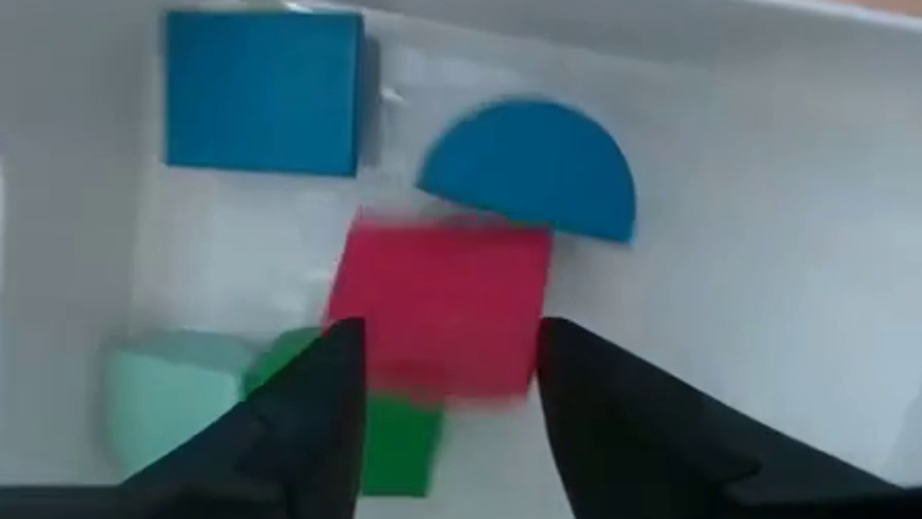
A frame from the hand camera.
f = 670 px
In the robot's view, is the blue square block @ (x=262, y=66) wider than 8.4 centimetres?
No.
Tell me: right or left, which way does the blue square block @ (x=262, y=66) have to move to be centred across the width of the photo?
right
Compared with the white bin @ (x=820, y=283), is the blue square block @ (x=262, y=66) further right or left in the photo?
left
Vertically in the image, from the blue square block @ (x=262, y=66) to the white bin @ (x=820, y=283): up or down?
down
